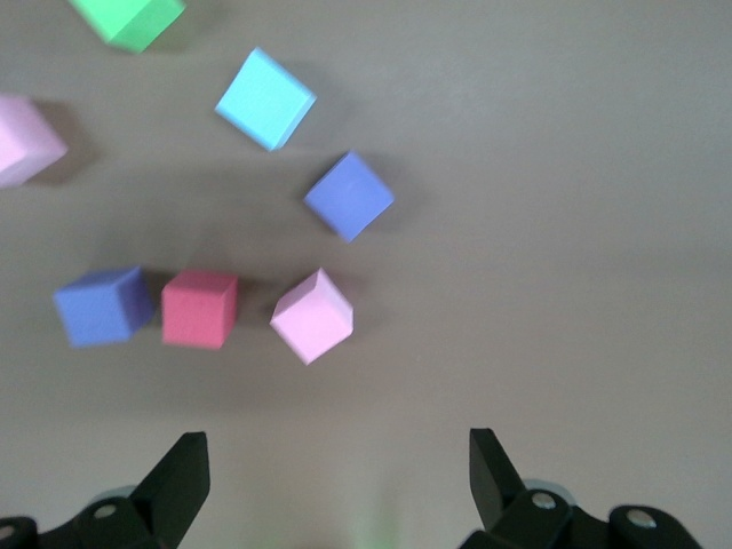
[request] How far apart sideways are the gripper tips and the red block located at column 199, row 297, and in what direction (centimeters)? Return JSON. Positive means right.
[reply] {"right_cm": -15.5}
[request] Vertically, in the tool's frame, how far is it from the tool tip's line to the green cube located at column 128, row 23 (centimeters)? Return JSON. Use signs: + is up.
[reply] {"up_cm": 24.4}
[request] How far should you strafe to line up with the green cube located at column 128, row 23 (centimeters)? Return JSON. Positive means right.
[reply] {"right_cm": -18.5}
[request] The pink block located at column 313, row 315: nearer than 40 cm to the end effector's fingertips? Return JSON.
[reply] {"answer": true}
